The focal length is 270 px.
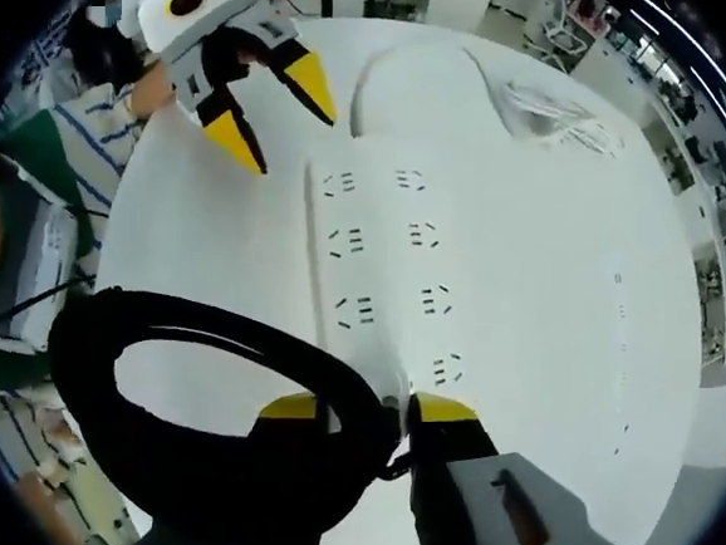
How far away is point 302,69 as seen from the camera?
12.1 centimetres

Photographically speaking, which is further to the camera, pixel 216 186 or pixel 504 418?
pixel 216 186

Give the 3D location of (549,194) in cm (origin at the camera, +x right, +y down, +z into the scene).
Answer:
(20.8, -9.0, 23.6)

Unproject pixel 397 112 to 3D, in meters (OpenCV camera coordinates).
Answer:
(0.035, -0.170, 0.244)

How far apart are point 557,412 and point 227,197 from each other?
36.4 centimetres

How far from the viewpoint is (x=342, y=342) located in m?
0.158

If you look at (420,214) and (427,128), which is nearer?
(420,214)

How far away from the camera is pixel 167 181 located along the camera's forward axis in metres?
0.209

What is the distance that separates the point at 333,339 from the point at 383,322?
0.109ft

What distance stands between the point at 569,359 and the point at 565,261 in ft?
0.328

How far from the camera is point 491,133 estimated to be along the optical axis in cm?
24.9

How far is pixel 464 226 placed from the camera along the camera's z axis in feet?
0.703

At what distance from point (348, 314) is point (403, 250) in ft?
0.177

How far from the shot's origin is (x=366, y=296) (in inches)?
6.38

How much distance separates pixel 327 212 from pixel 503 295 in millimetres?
156

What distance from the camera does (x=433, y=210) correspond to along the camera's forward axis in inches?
7.23

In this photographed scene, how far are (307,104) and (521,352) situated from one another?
0.246m

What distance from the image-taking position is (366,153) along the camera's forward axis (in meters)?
0.195

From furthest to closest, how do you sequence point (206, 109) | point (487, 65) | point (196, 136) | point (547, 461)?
point (487, 65) → point (196, 136) → point (547, 461) → point (206, 109)

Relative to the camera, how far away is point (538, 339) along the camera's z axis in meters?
0.194

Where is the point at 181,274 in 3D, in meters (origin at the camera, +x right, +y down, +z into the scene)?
(-0.154, 0.000, 0.188)

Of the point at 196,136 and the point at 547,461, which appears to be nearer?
the point at 547,461

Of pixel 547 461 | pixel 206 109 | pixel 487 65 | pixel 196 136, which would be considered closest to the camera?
pixel 206 109
